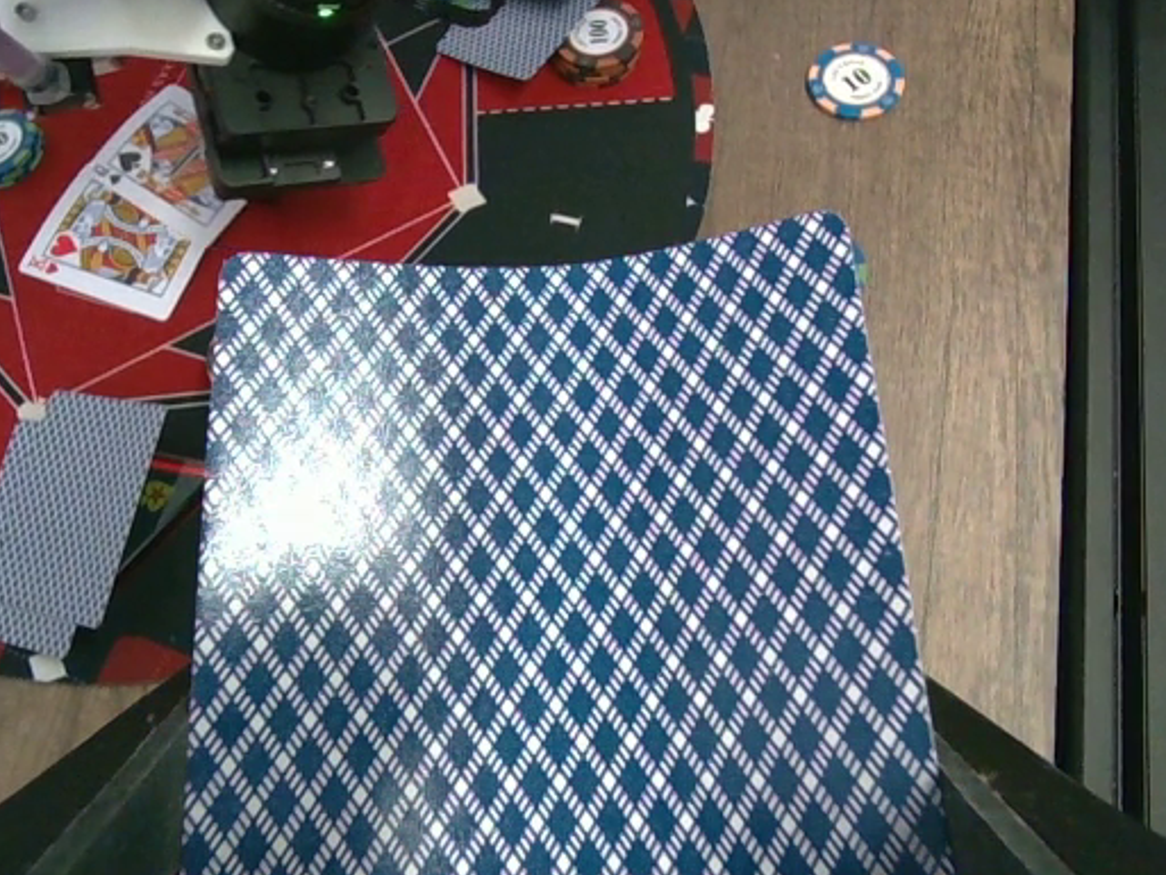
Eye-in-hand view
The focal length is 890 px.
Which is nearer the left edge of the frame, the blue-patterned playing card at pixel (553, 587) or the loose chip at pixel (855, 80)?
a. the loose chip
b. the blue-patterned playing card
b.
From the camera's view, to catch the blue-patterned playing card at pixel (553, 587) before it topples sideways into the loose chip at pixel (855, 80), put the support on its right or left side?
a. right
b. left
a.
Suppose a lens blur is added that grows stronger with distance from the camera. Which of the loose chip at pixel (855, 80) or the blue-patterned playing card at pixel (553, 587) would be more blurred?
a. the loose chip
b. the blue-patterned playing card
a.
